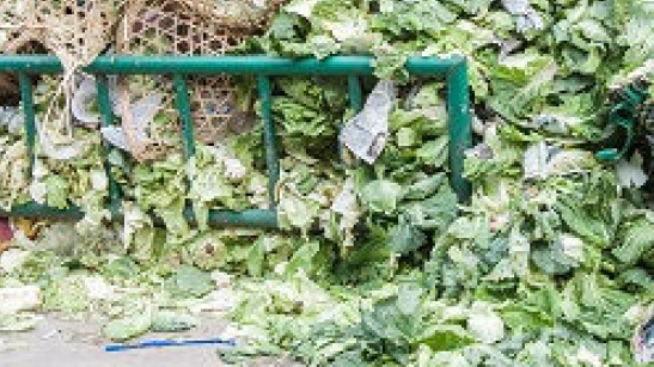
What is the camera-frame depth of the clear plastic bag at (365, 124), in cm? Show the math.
Opposite edges: (394, 82), (350, 154)
Real size parallel to the image plane ≈ 27.7 cm
Apparent size = √((394 − 350)² + (154 − 82)²) = 84 px
Focal length ≈ 1410 px
Depth = focal length × real size ÷ apparent size = 1410 × 27.7 ÷ 84 = 465.0 cm
